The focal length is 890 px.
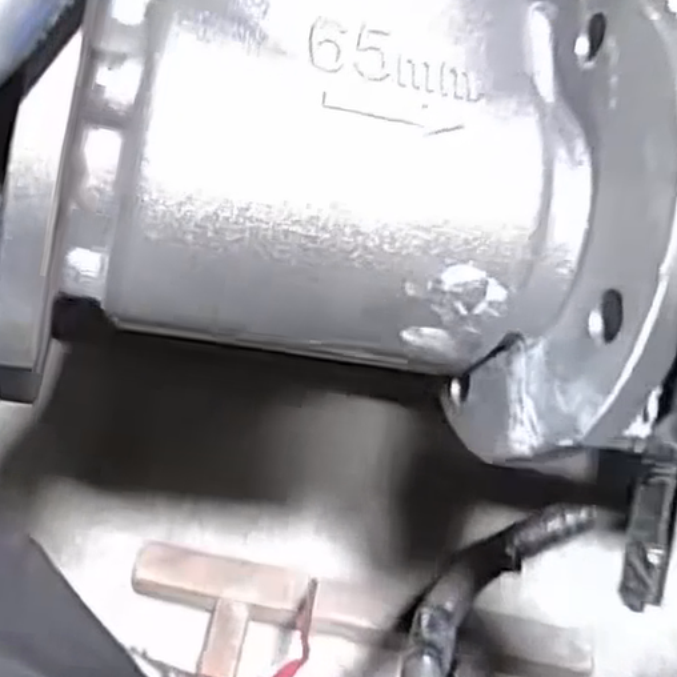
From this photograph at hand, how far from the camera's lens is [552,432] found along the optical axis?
1.018ft

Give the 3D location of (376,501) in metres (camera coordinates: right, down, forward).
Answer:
(0.026, 0.115, 0.656)

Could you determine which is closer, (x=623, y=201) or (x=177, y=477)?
(x=623, y=201)

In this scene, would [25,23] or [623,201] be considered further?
[623,201]

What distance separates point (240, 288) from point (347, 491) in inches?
15.77

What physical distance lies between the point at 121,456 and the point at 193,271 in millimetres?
421

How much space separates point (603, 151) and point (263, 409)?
399mm

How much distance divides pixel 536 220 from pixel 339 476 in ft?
1.319

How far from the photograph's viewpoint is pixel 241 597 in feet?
2.087

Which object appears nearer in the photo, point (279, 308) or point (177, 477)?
point (279, 308)

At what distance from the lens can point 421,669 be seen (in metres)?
0.457

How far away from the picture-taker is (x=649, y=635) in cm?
66.1

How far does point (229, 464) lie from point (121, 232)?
41.5 centimetres

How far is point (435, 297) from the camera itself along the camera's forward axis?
0.941 ft

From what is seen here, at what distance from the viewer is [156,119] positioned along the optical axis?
0.251m

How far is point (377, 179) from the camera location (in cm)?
26.8

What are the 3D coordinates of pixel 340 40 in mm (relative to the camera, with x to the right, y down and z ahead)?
(1, -92, 272)

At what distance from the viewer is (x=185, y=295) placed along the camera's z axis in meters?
0.282

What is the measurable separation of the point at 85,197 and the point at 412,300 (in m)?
0.107

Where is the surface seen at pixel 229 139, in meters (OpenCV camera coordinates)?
(-0.032, -0.058, 0.256)

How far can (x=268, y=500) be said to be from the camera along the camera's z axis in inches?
26.02

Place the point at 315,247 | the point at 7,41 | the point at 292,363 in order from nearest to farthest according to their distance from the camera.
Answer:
the point at 7,41
the point at 315,247
the point at 292,363

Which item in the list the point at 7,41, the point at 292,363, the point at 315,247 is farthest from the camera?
the point at 292,363
